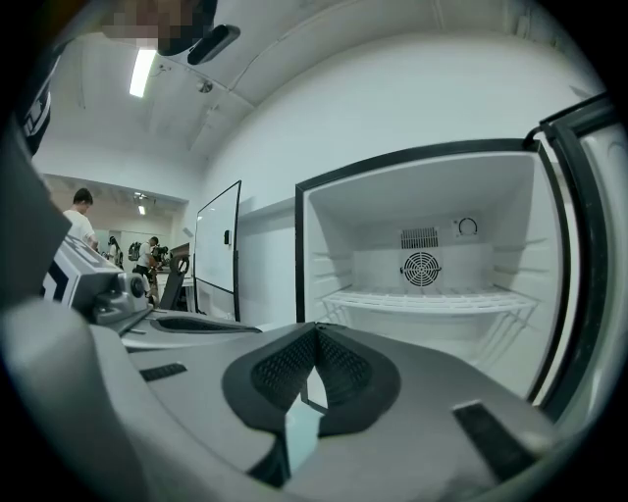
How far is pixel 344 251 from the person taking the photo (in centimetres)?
34.9

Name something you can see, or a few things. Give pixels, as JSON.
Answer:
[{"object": "wire shelf", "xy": [421, 299]}]

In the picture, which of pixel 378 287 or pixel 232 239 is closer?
pixel 378 287

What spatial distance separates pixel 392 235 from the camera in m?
0.348

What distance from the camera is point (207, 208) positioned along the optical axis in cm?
145.5

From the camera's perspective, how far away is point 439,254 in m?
0.282

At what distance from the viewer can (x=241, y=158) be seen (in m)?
1.426

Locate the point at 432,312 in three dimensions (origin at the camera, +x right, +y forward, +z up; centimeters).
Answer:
(15.9, 16.0, -8.5)

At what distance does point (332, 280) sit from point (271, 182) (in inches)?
40.13

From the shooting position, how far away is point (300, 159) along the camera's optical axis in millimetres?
903

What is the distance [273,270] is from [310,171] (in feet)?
2.562

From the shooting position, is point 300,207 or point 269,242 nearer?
point 300,207

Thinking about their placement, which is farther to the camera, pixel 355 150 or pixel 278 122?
pixel 278 122

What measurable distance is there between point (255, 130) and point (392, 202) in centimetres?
186.4

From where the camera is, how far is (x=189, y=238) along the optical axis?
2.252 meters

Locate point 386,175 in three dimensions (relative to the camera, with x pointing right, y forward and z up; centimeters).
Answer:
(9.7, 17.8, 10.2)

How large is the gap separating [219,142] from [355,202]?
10.587 ft

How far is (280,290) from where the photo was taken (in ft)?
3.610
